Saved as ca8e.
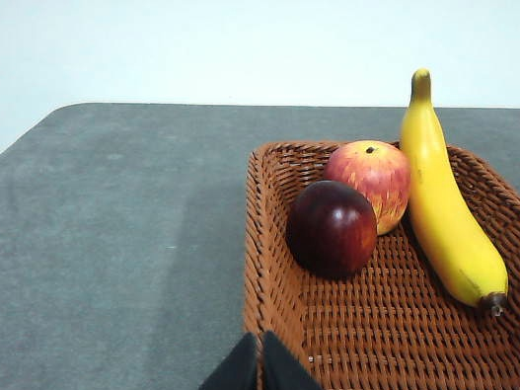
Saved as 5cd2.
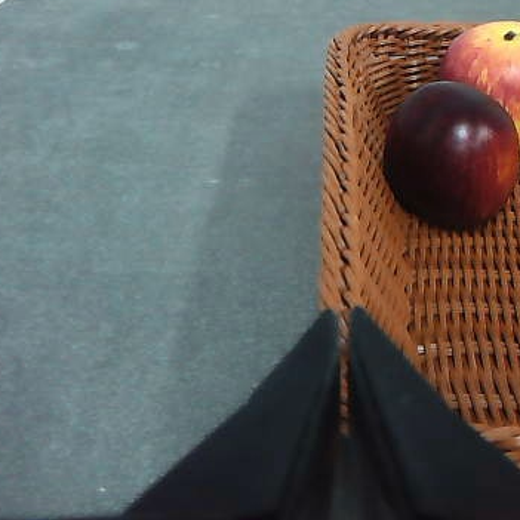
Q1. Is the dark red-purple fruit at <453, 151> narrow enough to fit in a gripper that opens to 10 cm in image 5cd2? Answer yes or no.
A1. Yes

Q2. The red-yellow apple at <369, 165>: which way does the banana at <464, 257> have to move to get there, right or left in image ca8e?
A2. Left

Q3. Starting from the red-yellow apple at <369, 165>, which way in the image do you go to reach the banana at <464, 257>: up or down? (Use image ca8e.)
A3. Down

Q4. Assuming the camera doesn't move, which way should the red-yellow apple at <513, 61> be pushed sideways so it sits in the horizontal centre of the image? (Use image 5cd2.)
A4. Left

